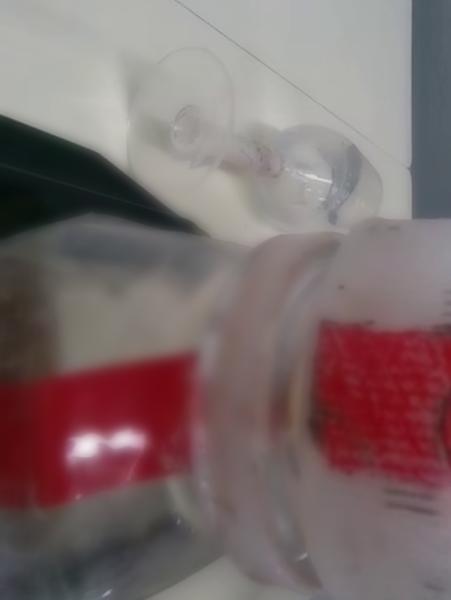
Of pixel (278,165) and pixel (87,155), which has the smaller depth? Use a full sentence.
The nearer to the camera, of pixel (278,165) and pixel (87,155), is pixel (87,155).
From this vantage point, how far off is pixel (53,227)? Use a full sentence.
The estimated depth of pixel (53,227) from the camera is 2.6 in.
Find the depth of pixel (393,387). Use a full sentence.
Relative to the camera, pixel (393,387) sits at a depth of 2.5 in.
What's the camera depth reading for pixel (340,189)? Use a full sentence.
The z-distance from the camera to pixel (340,189) is 14.3 in.
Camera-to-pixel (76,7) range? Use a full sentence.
Looking through the camera, pixel (76,7) is about 10.3 in away.
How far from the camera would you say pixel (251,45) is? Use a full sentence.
Pixel (251,45) has a depth from the camera of 14.6 in.
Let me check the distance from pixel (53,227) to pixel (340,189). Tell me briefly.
Straight-line distance, pixel (53,227) to pixel (340,189): 12.6 in.
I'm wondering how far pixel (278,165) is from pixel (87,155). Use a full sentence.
In the real scene, pixel (87,155) and pixel (278,165) are separated by 11.4 in, point to point.
